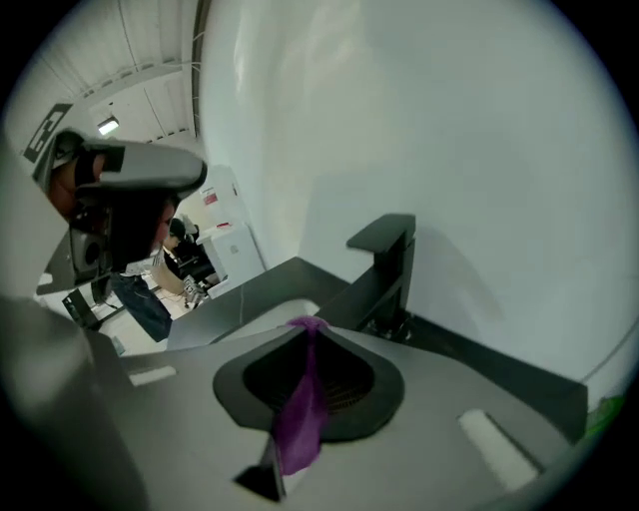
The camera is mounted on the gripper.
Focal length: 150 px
> Give the depth of the spot at pixel (x=439, y=242) relative to the camera. Answer in inches. Digits only.
6.6
> Relative to the camera, is the spot at pixel (x=265, y=287) farther off than the spot at pixel (x=235, y=132)? Write 1 for yes and 0 for no.
0
> Hey, which is nearer the camera, the spot at pixel (x=353, y=122) or the spot at pixel (x=319, y=275)?
spot at pixel (x=353, y=122)
> What's the 3D distance the spot at pixel (x=439, y=242) to the spot at pixel (x=319, y=275)? Answer in inches. Digits only.
12.5
> At what distance from the camera does the spot at pixel (x=332, y=209) appear? Answer in inches. Digits only.
12.1
> From the viewpoint of this shot, is the spot at pixel (x=237, y=305) under 11 inches away? Write 1 for yes and 0 for no.
0
> Judging from the image, how far is the spot at pixel (x=235, y=132) from the spot at pixel (x=237, y=305)? Answer in inches. Digits only.
31.3
> The spot at pixel (x=353, y=122) is how far from the spot at pixel (x=332, y=209)? Answer in inches. Digits only.
6.5
